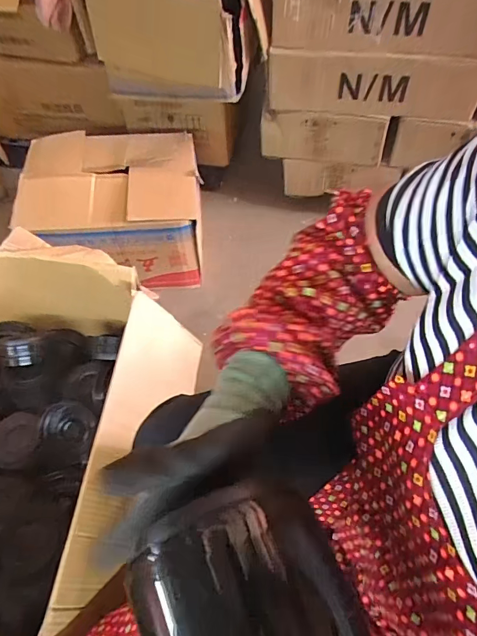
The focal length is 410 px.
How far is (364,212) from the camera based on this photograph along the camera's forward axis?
373 millimetres

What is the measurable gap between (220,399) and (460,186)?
0.722ft

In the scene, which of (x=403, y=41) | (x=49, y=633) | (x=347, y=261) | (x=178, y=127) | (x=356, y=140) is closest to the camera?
(x=347, y=261)

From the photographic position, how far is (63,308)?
950 millimetres

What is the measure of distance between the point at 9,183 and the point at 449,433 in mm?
2184

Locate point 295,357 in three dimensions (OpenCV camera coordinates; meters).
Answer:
(0.042, 0.030, 0.304)

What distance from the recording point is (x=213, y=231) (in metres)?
1.74

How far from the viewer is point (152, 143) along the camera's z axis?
150.4cm

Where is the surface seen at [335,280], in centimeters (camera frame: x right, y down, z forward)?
(8.1, -3.1, 34.6)

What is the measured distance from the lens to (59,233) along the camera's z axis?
1358mm

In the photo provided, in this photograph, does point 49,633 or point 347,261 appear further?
point 49,633

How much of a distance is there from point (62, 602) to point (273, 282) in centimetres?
49.3

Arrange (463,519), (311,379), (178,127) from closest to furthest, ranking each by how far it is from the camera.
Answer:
(463,519)
(311,379)
(178,127)

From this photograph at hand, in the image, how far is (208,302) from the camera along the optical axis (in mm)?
1662

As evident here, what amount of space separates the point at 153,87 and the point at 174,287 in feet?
2.26

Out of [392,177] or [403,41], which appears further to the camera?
[392,177]

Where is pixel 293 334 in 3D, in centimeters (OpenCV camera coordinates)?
(4.1, 1.3, 30.7)

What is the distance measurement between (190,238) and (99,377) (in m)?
0.73

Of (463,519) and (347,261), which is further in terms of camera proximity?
(347,261)

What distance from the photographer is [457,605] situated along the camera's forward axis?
0.25m

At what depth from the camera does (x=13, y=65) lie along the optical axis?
170.2 cm

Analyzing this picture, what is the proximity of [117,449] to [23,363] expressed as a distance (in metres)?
0.34

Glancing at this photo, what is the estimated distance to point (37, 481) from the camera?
0.79m
